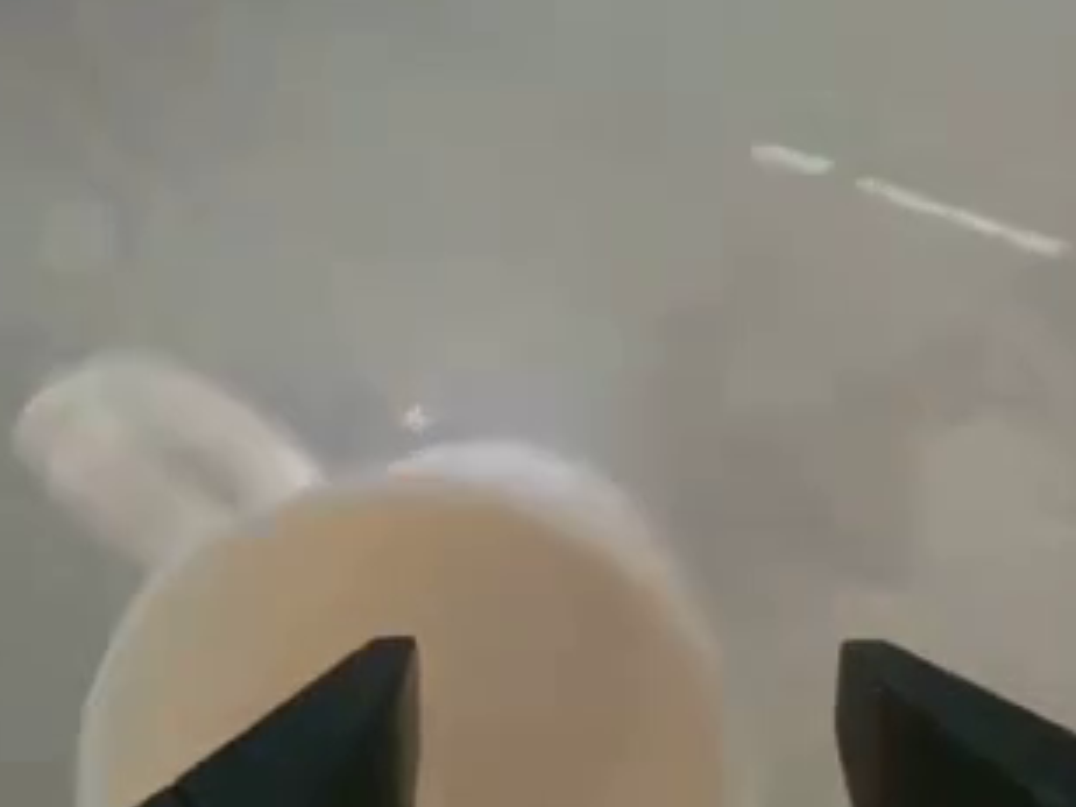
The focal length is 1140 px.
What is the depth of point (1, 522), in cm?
23.9
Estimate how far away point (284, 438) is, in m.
0.231
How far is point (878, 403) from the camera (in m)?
0.224
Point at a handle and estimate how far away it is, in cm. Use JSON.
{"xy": [155, 455], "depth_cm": 23.3}
